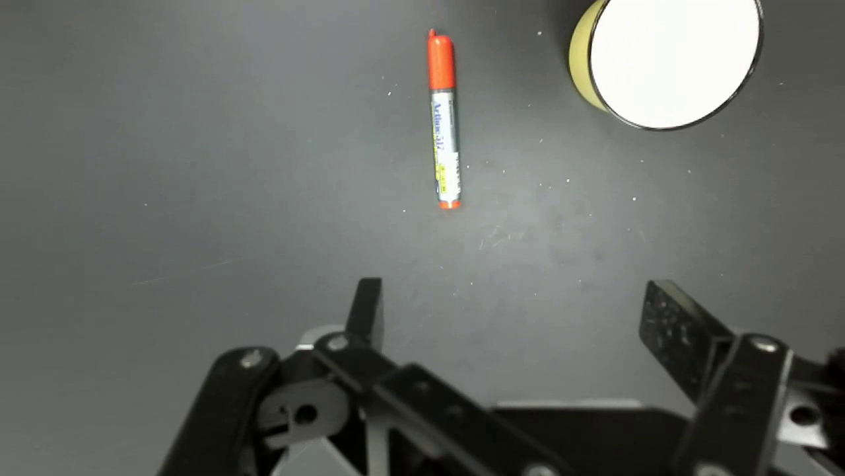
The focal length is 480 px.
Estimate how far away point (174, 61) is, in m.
0.388
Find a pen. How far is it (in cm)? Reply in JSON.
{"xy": [444, 125], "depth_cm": 37.5}
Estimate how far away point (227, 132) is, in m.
0.404
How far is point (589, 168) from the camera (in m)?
0.396
